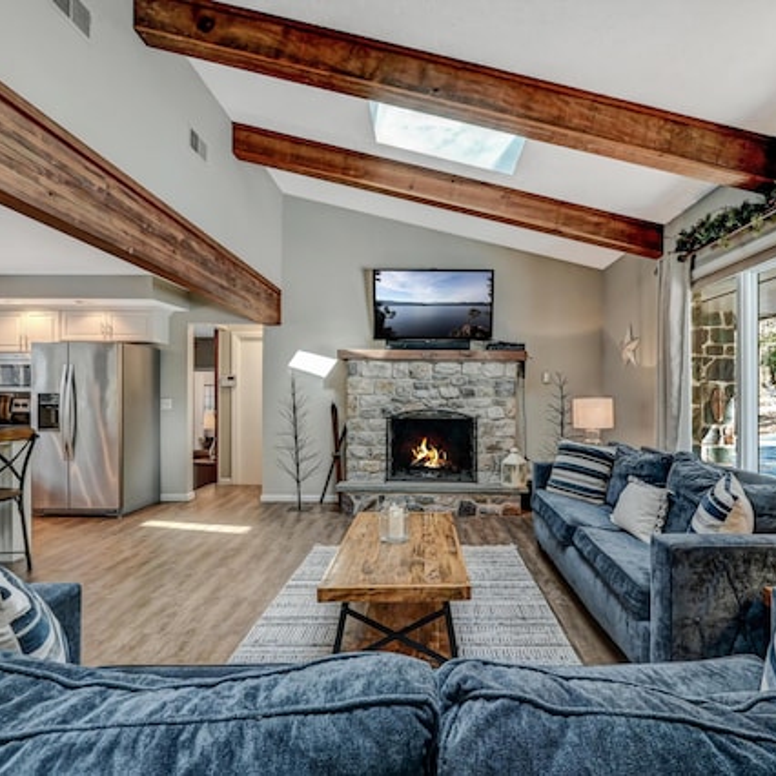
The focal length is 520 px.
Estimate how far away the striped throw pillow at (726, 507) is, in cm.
236.5
